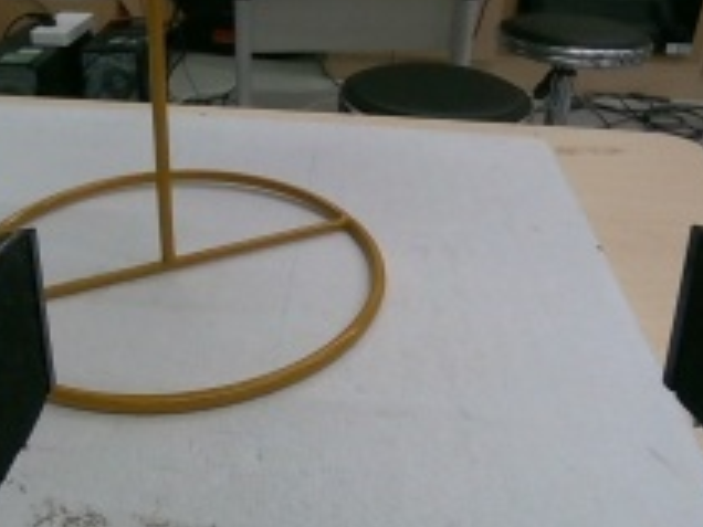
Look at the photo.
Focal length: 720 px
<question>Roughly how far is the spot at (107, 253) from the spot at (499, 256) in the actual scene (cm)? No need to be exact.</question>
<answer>16 cm.</answer>
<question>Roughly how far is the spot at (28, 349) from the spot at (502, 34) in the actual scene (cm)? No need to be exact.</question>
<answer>165 cm.</answer>
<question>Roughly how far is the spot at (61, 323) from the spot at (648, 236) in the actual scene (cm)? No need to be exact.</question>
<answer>26 cm.</answer>
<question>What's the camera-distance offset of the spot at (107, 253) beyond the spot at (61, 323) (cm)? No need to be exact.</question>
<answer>4 cm.</answer>
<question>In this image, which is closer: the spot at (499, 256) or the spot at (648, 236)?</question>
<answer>The spot at (499, 256).</answer>
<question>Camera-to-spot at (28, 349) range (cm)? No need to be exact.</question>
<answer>9 cm.</answer>
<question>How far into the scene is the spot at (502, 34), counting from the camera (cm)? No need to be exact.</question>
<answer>161 cm.</answer>
